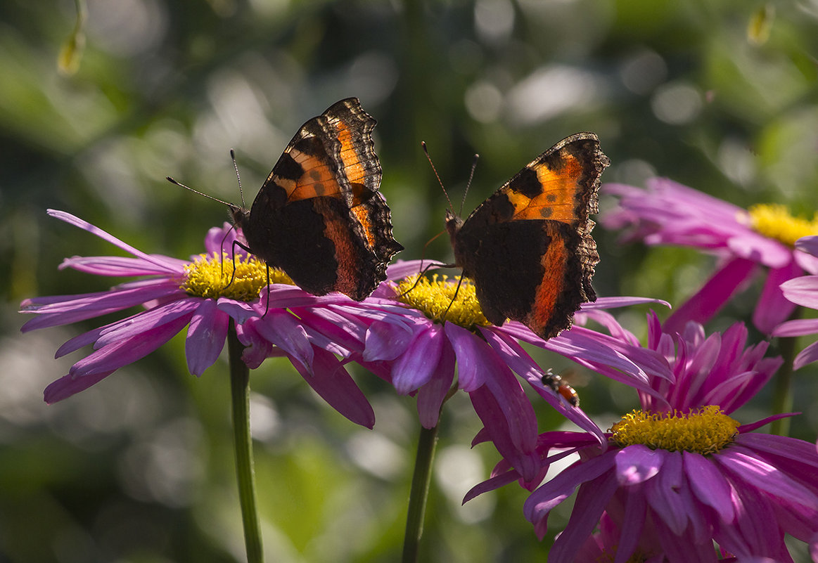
| the pink daisy flower at pixel (x=476, y=356) distance from the magenta petal at pixel (x=90, y=305) | 2.2 in |
| estimated 3D distance, the pink flower petal at pixel (x=108, y=237) to the yellow pollen disc at pixel (x=676, y=431) | 3.4 in |
| camera-to-magenta petal at pixel (x=90, y=305) distance | 7.1 in |
| the yellow pollen disc at pixel (x=676, y=431) distance to camera | 6.5 in |
| point-to-point distance the spot at (x=298, y=157)–the spot at (x=450, y=318) | 1.4 in |
| viewer distance to the pink daisy flower at pixel (x=476, y=356) | 6.8 in |
| range to the spot at (x=450, y=318) | 7.3 in |
